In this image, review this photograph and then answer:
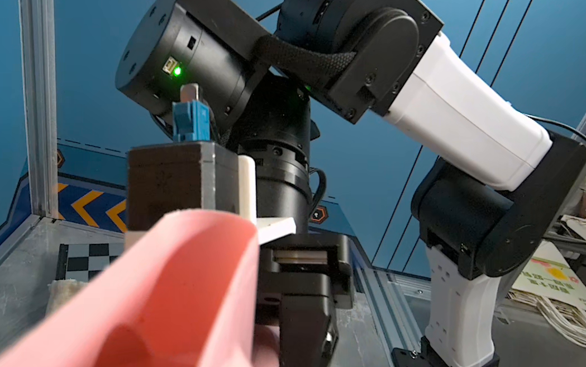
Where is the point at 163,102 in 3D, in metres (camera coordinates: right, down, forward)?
(-0.070, -0.041, 0.190)

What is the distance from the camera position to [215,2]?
190 millimetres

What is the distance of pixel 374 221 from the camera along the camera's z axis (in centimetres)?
87.5

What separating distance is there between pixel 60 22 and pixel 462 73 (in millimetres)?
678

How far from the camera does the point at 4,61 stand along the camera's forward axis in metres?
0.56

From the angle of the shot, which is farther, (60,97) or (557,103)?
(557,103)

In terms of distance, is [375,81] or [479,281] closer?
[375,81]

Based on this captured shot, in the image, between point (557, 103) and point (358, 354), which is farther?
point (557, 103)

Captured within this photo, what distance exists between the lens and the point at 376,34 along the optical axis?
214mm

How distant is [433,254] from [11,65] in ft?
2.35

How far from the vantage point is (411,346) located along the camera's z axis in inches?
29.44

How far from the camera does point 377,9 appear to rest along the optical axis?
0.22 m

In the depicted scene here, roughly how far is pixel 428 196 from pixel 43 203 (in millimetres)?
759

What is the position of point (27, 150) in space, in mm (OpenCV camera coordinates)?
(-548, -65, 680)

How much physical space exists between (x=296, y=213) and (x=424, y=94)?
12.6cm

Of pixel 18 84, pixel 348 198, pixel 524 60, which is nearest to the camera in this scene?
pixel 18 84

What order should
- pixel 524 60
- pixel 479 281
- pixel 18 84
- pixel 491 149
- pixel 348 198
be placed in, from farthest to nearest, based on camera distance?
pixel 348 198 > pixel 524 60 > pixel 18 84 > pixel 479 281 > pixel 491 149

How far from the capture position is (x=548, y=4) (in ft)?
2.30

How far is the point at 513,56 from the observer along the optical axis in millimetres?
732

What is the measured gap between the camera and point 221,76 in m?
0.20

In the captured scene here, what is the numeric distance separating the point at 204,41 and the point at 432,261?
368mm

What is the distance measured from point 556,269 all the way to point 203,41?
1204 millimetres

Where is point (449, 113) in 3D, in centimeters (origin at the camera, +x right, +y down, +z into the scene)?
(10.6, -4.6, 29.7)
